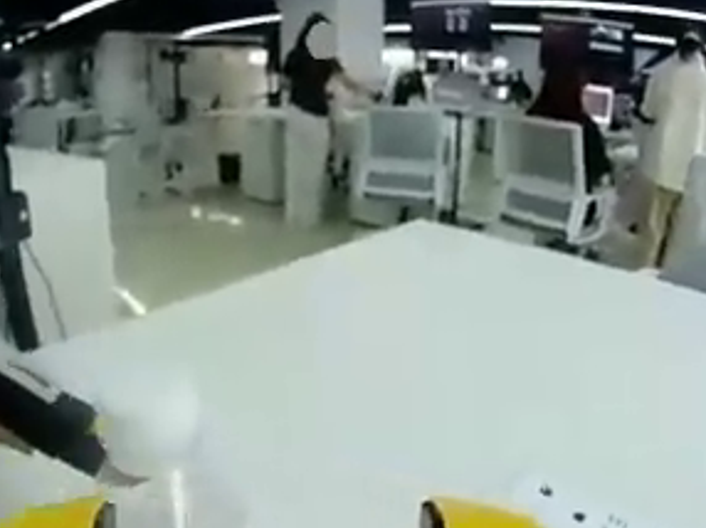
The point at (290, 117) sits 3493 mm from the camera.
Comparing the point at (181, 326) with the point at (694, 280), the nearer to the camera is the point at (181, 326).
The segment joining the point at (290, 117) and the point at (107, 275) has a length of 2021 mm.
